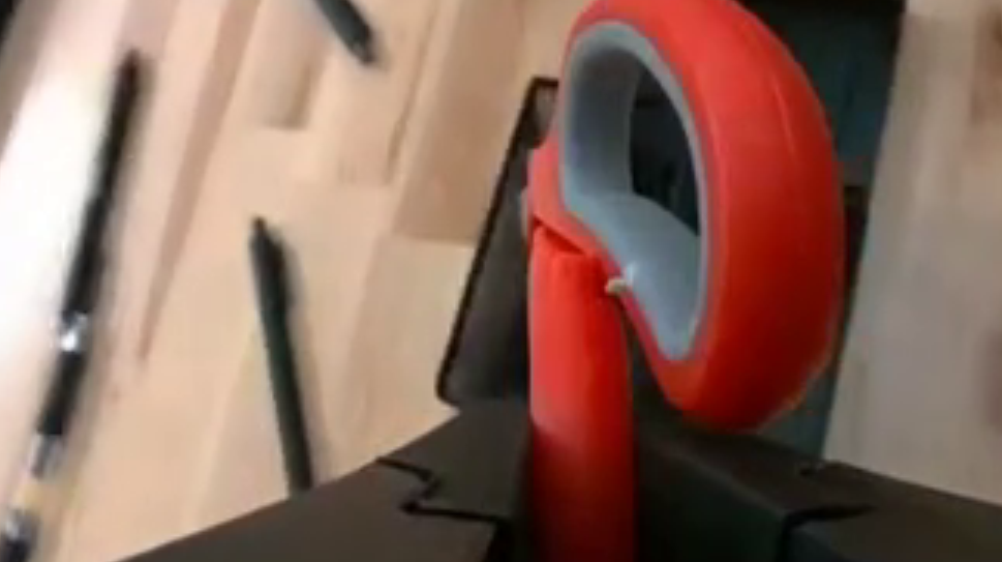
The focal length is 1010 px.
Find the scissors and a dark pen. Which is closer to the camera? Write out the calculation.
Scissors: pixel (721, 290), depth: about 8.6 cm
Dark pen: pixel (342, 13), depth: about 44.8 cm
Compare the depths: 8.6 < 44.8
Answer: scissors
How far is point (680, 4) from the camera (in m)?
0.093
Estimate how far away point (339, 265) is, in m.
0.413
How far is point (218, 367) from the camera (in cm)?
41.2
